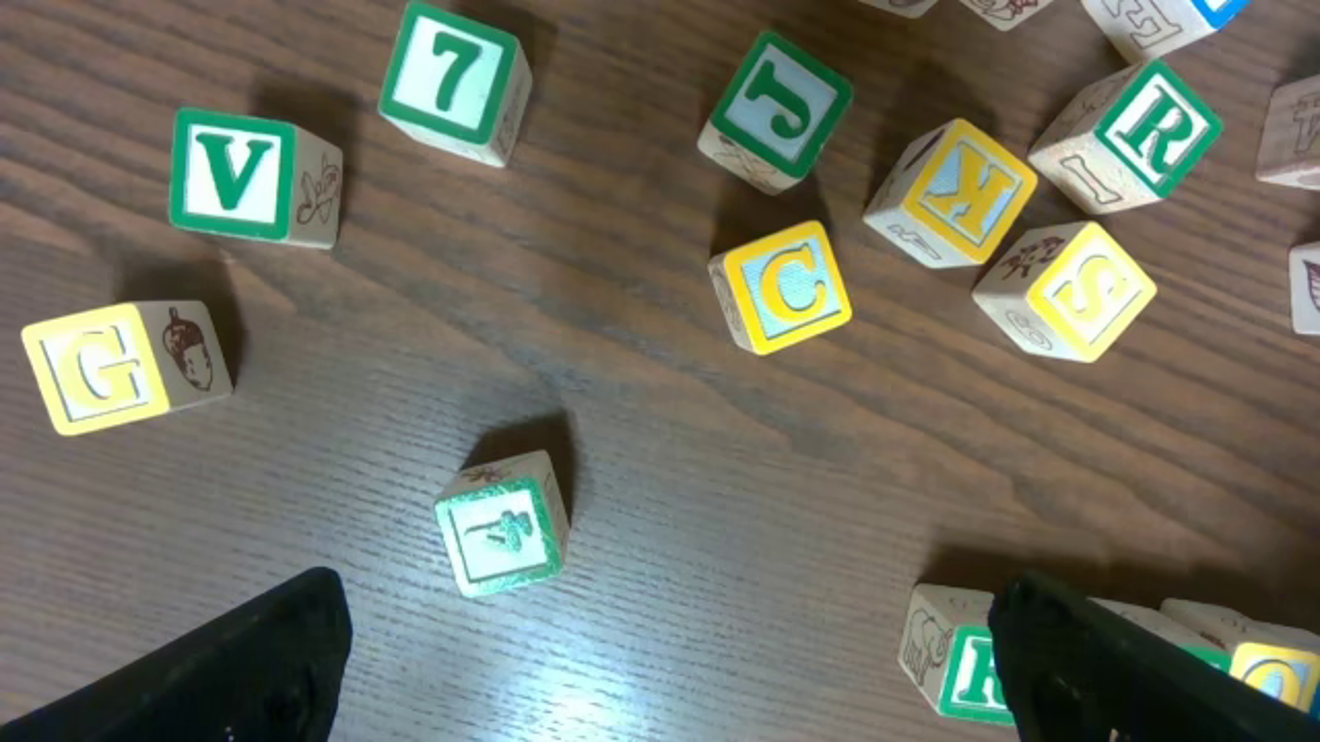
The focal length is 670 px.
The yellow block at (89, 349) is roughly 30 mm across.
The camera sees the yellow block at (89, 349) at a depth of 173 mm.
